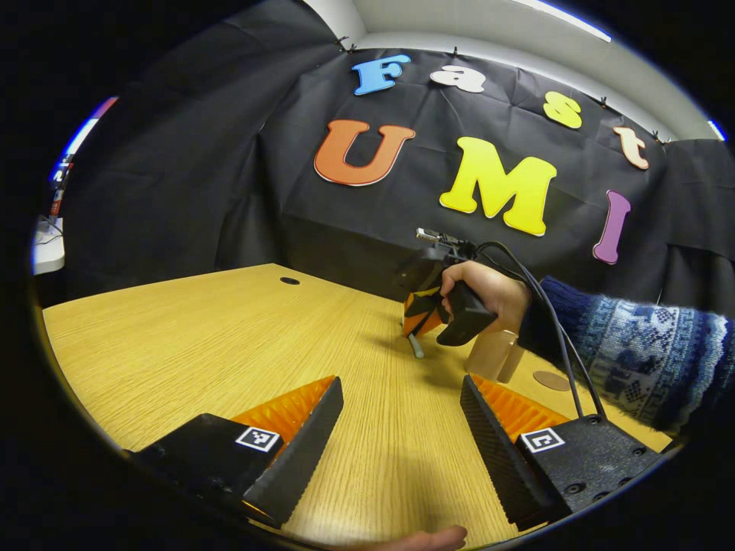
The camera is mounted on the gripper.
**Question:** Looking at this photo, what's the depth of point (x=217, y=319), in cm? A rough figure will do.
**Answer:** 30

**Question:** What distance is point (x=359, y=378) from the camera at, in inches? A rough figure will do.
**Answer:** 10

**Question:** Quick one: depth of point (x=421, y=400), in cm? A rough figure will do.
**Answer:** 24

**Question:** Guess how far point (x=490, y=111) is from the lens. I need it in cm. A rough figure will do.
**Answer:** 60

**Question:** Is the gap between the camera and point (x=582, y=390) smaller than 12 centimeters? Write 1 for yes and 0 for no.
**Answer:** 0

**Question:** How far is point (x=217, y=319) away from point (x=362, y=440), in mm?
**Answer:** 262

